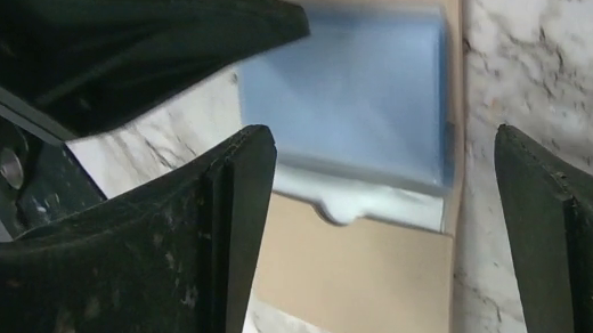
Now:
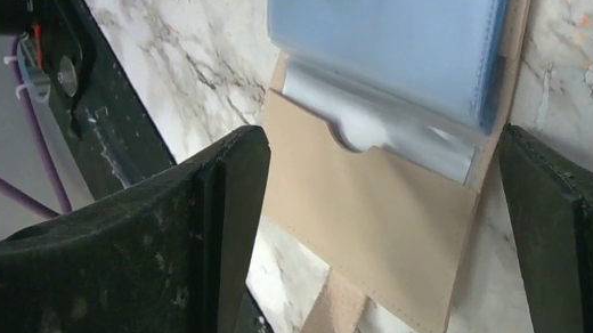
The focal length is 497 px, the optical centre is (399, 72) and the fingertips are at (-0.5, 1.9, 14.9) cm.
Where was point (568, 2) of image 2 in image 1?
[480, 90]
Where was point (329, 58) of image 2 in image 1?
[306, 151]
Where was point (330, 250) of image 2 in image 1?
[329, 319]
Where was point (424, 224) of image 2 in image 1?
[413, 274]
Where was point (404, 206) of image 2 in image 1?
[391, 263]
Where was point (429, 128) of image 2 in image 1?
[401, 192]
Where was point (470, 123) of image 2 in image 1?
[434, 182]
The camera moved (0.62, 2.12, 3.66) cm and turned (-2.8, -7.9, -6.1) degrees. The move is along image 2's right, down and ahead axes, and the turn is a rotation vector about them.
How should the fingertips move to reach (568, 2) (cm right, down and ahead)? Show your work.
In image 1: (480, 90)
Lens distortion: small
Without the rotation = (480, 90) rotated by (2.8, 7.9, 6.1) degrees = (551, 78)
Shift in y = 78 - 2 = 76 px
Pixels from centre = 78 - 72 = 6 px
Depth = (focal length * move down - pixels from centre * move ahead) / shift = (497 * 2.12 - 6 * 3.66) / 76 = (1053.64 - 21.96) / 76 = 1031.68 / 76 = 13.6 cm
Right of the camera = (x - centre x) * depth / focal length = (568 - 399) * 13.6 / 497 = 4.6 cm
Down from the camera = (y - centre y) * depth / focal length = (2 - 72) * 13.6 / 497 = -1.9 cm
Offset = (right, down, depth) - fingertips = (4.6, -1.9, 13.6) - (-0.5, 1.9, 14.9) = (5.1, -3.8, -1.3) cm
If I closed now, would that point be between the fingertips? no
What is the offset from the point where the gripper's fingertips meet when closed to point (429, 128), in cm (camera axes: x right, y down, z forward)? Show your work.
In image 1: (401, 192)
Lens distortion: small
Without the rotation = (401, 192) rotated by (2.8, 7.9, 6.1) degrees = (458, 171)
Shift in y = 171 - 128 = 43 px
Pixels from centre = 171 - 72 = 99 px
Depth = (focal length * move down - pixels from centre * move ahead) / shift = (497 * 2.12 - 99 * 3.66) / 43 = (1053.64 - 362.34) / 43 = 691.3 / 43 = 16.1 cm
Right of the camera = (x - centre x) * depth / focal length = (429 - 399) * 16.1 / 497 = 1.0 cm
Down from the camera = (y - centre y) * depth / focal length = (128 - 72) * 16.1 / 497 = 1.8 cm
Offset = (right, down, depth) - fingertips = (1.0, 1.8, 16.1) - (-0.5, 1.9, 14.9) = (1.5, -0.1, 1.2) cm
If I closed now, would that point be between the fingertips? maybe
